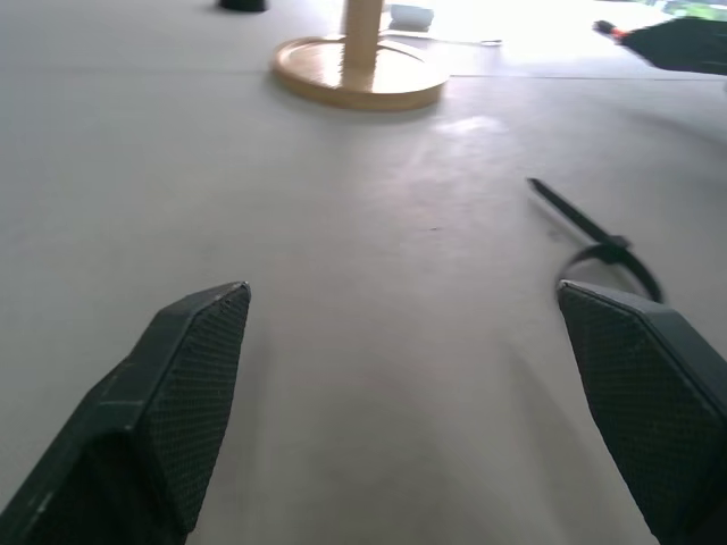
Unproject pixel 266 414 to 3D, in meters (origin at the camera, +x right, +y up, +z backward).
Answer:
(-0.025, -0.035, -0.112)

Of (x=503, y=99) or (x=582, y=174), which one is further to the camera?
(x=503, y=99)

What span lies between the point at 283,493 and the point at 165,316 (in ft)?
0.164

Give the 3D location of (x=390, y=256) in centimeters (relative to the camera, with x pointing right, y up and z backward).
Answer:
(1.0, 0.7, -17.3)

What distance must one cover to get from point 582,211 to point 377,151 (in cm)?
10.8

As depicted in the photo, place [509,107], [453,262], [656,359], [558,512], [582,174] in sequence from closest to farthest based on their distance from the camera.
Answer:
[656,359], [558,512], [453,262], [582,174], [509,107]

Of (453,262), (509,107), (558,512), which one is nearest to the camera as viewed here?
(558,512)

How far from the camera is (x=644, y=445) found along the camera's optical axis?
7.0 cm

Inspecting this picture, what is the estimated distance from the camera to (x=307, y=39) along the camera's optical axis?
34.9 centimetres

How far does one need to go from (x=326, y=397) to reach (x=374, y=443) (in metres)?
0.017

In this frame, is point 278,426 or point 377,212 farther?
point 377,212

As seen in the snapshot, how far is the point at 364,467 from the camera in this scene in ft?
0.343

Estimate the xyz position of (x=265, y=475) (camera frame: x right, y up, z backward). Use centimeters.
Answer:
(-2.2, -4.5, -10.0)

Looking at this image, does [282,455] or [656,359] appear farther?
[282,455]

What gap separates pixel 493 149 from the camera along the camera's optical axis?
261 millimetres

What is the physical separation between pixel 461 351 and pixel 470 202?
0.096 m

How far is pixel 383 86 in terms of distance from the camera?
291 mm

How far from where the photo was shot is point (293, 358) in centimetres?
12.7

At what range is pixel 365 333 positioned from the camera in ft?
0.457

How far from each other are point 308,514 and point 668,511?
66mm

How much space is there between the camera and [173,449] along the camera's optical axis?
0.205ft

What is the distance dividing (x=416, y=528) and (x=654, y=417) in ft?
0.179

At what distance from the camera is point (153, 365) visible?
0.207 feet
